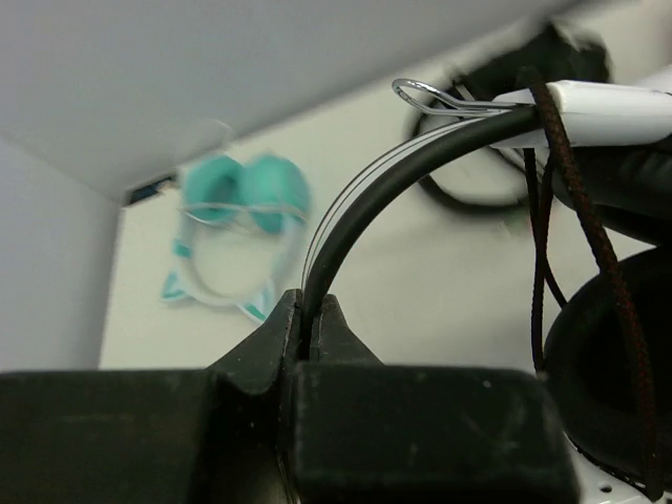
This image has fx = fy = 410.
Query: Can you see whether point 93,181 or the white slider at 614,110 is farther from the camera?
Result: point 93,181
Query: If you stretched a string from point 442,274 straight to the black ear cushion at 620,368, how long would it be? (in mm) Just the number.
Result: 247
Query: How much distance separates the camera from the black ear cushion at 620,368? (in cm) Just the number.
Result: 15.5
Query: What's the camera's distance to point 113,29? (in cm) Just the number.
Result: 43.7
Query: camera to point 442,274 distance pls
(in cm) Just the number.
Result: 40.0
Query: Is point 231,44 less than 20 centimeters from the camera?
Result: No.
